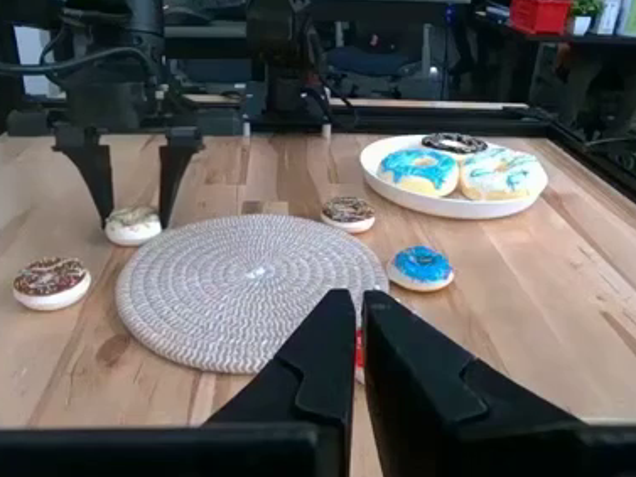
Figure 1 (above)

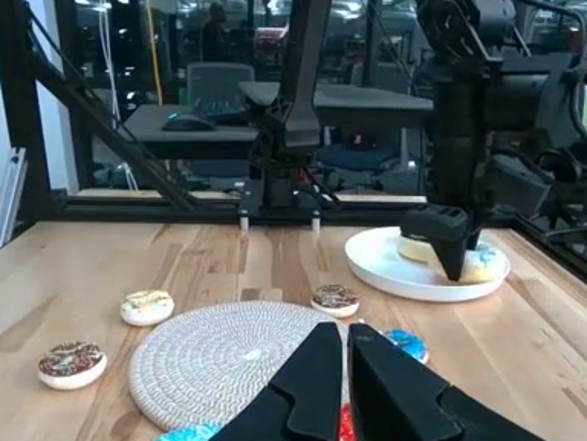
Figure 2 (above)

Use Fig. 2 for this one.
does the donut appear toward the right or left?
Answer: left
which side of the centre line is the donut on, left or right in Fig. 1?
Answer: left
